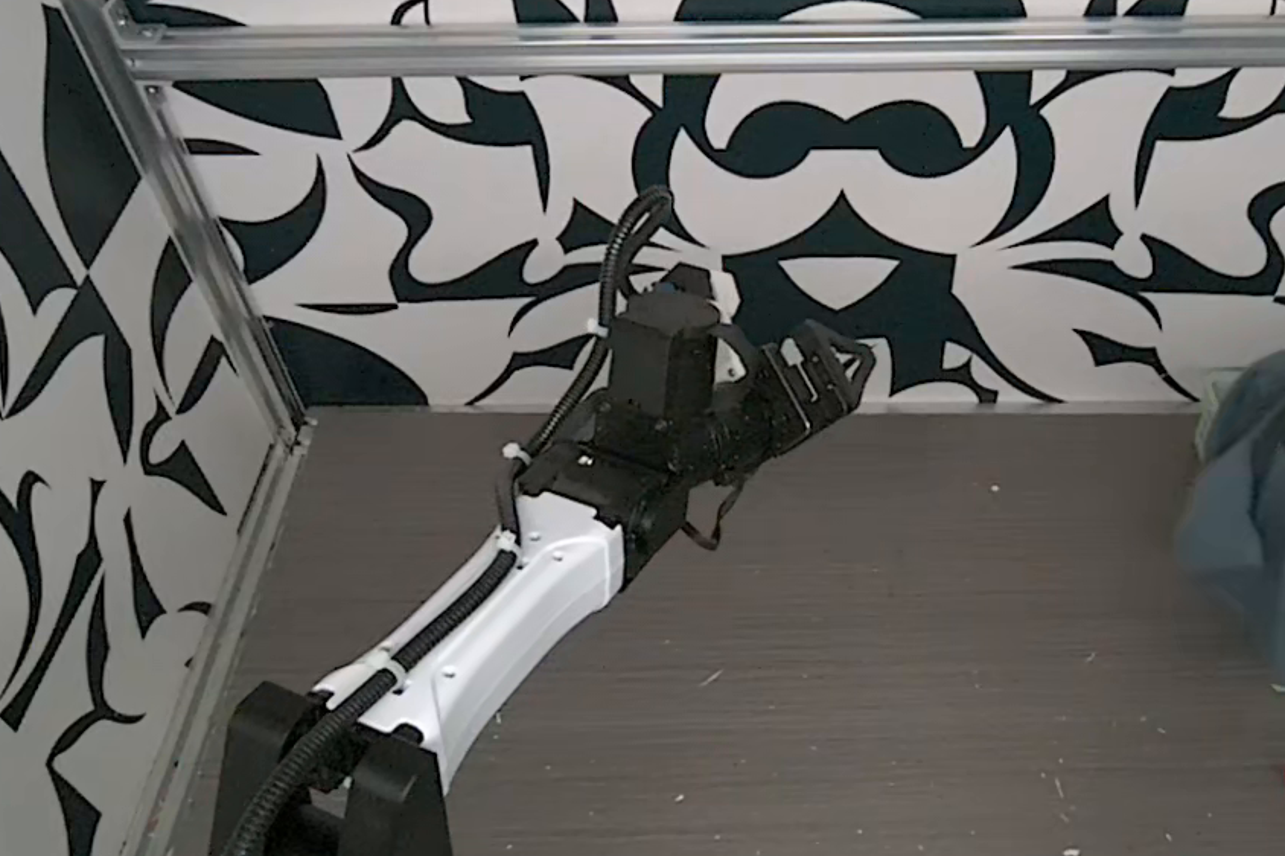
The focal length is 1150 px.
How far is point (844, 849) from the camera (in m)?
0.927
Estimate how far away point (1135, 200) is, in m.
1.102
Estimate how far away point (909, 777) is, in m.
0.965
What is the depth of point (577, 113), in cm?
101.9
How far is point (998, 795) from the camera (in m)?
0.955
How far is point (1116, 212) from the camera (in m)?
1.109
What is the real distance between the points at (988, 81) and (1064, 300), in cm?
26.9
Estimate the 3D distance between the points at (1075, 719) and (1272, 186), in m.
0.532
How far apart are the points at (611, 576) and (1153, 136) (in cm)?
71.0
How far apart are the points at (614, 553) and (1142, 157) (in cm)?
70.6
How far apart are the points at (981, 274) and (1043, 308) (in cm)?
8.4
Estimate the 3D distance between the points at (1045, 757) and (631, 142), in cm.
65.5
